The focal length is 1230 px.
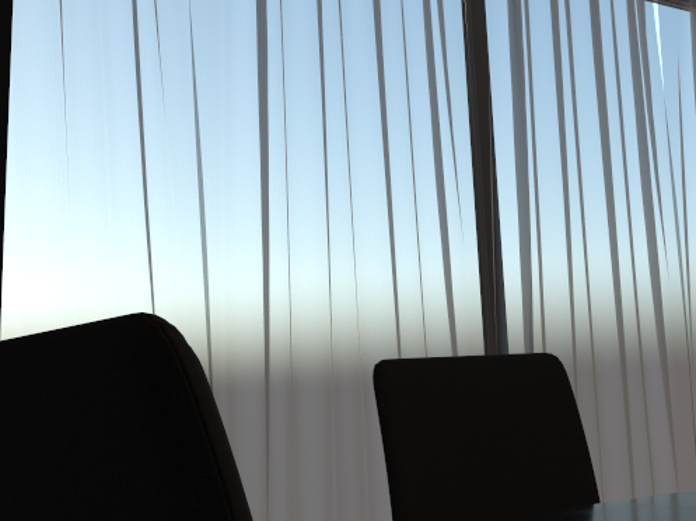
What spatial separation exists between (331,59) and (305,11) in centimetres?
17

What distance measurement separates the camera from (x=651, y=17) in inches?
192

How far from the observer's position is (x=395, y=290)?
3824 millimetres

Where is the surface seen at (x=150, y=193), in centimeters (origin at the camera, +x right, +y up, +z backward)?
(-54, 18, -340)

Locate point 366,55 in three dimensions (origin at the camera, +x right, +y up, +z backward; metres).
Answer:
(0.06, 0.65, -3.90)

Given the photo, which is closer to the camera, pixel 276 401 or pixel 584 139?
pixel 276 401

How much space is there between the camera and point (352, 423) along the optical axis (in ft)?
12.2

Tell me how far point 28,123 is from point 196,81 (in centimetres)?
52

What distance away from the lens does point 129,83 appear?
11.0ft

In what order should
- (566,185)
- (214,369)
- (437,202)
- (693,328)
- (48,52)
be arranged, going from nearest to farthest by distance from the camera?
1. (48,52)
2. (214,369)
3. (437,202)
4. (566,185)
5. (693,328)

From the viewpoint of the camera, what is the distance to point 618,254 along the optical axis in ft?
14.9

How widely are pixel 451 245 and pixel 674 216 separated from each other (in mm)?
1213

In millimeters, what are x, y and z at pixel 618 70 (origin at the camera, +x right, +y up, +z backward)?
(1034, 724, -4688)

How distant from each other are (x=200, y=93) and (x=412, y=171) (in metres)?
0.79

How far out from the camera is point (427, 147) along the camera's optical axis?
402 centimetres

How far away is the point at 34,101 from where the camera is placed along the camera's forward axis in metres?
3.20

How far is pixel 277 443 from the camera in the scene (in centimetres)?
355

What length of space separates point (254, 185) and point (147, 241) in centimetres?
40

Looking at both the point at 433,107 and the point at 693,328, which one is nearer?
the point at 433,107

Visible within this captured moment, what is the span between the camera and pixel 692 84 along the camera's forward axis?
4999mm

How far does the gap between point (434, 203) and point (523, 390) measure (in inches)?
84.2

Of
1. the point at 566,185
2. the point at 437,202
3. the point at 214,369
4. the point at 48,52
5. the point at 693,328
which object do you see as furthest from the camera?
the point at 693,328
